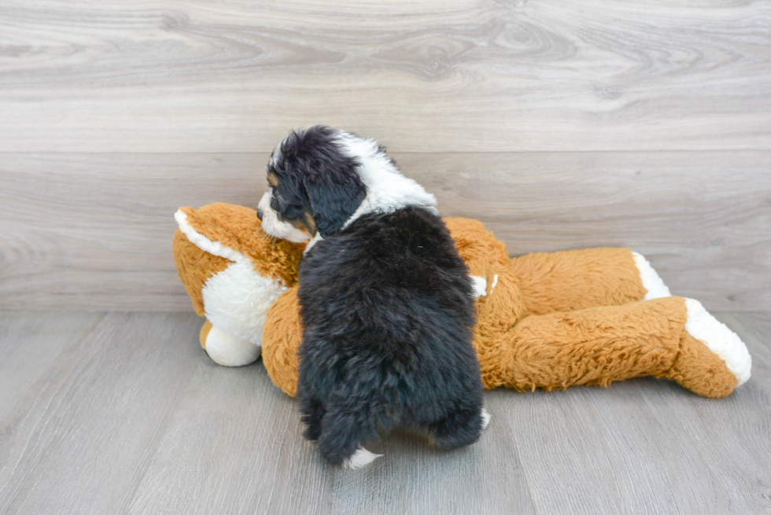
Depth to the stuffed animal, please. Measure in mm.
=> Approx. 766 mm
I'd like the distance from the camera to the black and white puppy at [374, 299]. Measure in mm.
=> Approx. 614 mm
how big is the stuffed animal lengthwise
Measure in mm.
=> Approx. 604 mm
